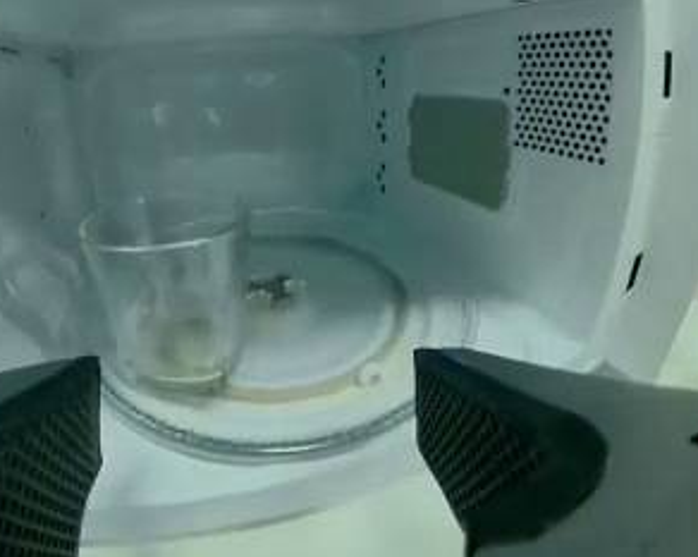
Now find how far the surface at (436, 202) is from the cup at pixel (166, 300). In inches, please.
8.7in
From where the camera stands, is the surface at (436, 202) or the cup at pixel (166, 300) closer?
the cup at pixel (166, 300)
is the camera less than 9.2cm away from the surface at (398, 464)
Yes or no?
no
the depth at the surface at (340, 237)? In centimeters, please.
31.2cm
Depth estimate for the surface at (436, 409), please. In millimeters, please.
94mm
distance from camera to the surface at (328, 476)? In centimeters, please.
14.4cm
